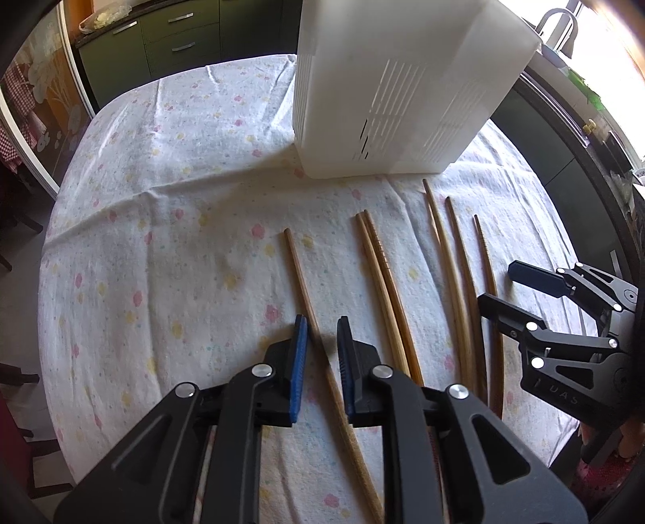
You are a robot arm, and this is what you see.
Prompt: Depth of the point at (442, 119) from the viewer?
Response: 12.6 cm

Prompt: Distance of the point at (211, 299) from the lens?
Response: 12.5 cm

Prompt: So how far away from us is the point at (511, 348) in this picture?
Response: 14.0 cm

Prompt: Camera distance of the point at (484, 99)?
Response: 10.8 cm

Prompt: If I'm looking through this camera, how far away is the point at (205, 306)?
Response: 12.3 cm

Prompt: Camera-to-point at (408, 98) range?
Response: 10.8 cm

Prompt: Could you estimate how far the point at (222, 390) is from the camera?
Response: 6.7 cm

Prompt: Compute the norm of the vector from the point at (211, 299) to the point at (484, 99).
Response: 21.0 cm

